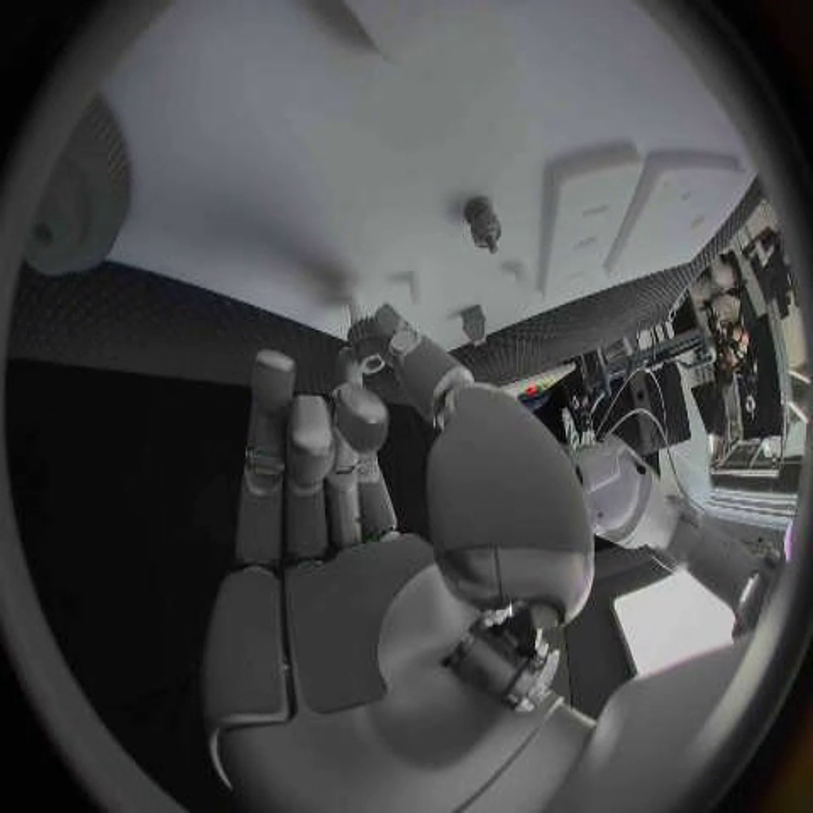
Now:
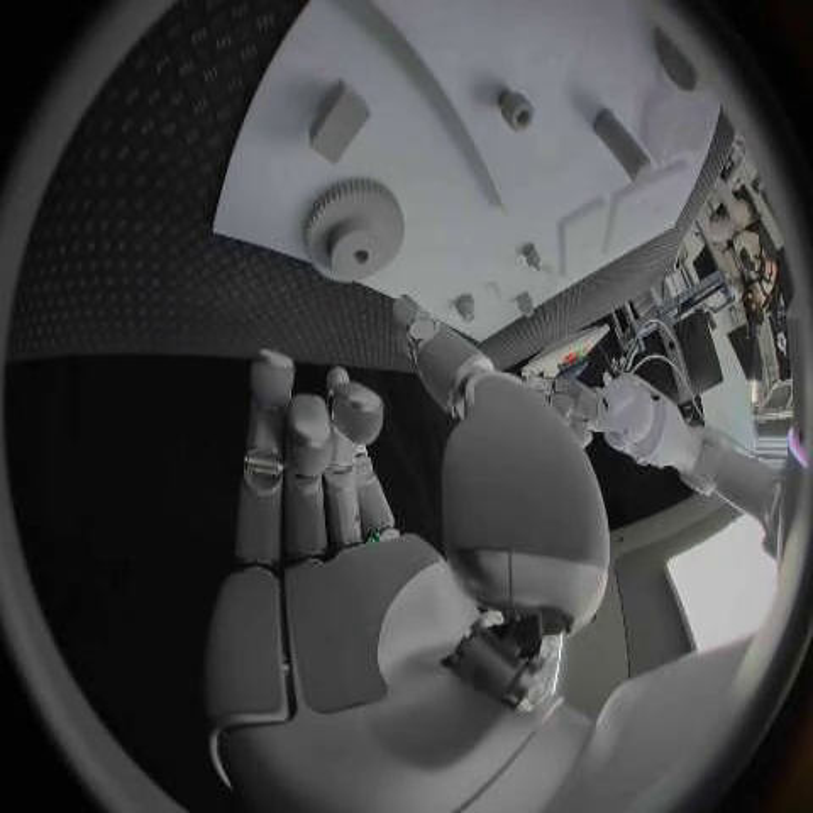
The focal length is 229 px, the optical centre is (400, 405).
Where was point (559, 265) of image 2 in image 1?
[537, 271]
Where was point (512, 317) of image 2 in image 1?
[458, 341]
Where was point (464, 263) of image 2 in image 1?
[327, 221]
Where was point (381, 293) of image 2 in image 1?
[187, 282]
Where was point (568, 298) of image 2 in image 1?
[541, 328]
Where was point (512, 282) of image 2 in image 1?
[450, 281]
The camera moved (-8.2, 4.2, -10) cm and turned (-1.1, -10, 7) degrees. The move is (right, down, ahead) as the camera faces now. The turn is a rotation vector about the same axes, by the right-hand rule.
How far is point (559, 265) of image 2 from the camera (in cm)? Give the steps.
Same point in image 1: (537, 271)
Lens distortion: too large to triangulate
Depth by eye ≈ 21.9 cm
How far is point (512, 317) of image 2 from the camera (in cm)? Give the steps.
Same point in image 1: (458, 341)
Lens distortion: too large to triangulate
Depth by eye ≈ 33.5 cm
